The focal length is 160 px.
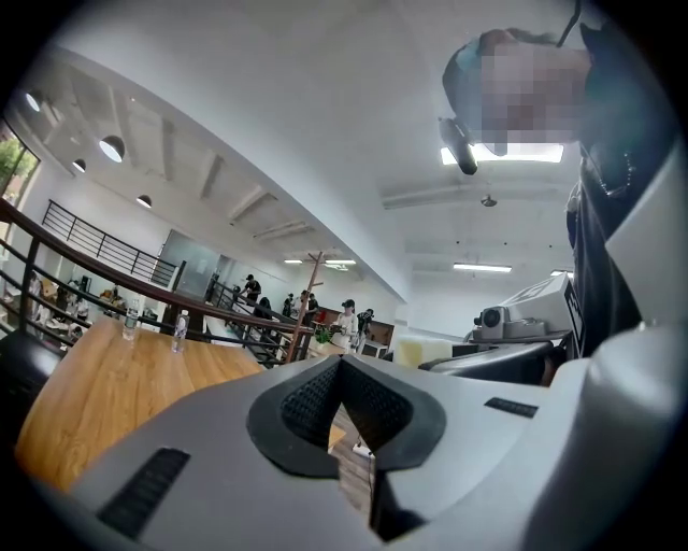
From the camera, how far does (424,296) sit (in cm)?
404.1

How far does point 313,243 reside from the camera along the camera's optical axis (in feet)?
16.979

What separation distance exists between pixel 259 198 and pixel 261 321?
3.562m

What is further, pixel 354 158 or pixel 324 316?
pixel 324 316

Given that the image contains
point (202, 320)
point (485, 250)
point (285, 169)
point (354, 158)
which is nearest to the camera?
point (285, 169)

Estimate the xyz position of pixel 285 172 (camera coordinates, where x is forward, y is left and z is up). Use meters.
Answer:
(1.249, 0.478, 0.896)

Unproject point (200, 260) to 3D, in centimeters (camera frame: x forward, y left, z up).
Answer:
(492.9, 517.3, 51.5)

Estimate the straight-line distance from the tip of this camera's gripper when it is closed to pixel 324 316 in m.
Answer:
5.700

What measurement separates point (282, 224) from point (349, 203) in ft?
10.638

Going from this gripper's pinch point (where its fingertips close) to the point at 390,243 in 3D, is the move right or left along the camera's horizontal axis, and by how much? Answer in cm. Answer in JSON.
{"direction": "right", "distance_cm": 97.4}

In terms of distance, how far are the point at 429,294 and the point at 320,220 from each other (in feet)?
12.001

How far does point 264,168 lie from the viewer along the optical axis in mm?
1091

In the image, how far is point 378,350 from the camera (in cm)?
376.4

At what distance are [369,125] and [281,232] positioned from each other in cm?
392.8

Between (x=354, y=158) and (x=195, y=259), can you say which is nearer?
(x=354, y=158)

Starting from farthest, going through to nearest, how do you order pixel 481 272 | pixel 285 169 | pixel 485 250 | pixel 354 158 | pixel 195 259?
pixel 195 259 → pixel 481 272 → pixel 485 250 → pixel 354 158 → pixel 285 169

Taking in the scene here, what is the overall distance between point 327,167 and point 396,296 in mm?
3043

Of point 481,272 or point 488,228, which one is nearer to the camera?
point 488,228

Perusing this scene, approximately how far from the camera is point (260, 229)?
17.463 feet

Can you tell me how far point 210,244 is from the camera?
4645 mm

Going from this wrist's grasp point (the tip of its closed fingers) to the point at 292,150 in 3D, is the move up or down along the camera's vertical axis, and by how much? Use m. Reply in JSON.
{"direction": "up", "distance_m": 1.236}

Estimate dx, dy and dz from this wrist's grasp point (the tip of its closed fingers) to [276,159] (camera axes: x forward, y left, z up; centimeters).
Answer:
(105.7, 54.8, 103.8)

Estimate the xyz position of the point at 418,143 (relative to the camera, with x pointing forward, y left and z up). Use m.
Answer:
(1.568, -0.973, 1.624)

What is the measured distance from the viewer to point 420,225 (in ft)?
9.432

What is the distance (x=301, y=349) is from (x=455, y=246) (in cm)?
351.4

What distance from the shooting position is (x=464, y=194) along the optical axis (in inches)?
73.07

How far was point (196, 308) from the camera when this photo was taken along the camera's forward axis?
2.858 feet
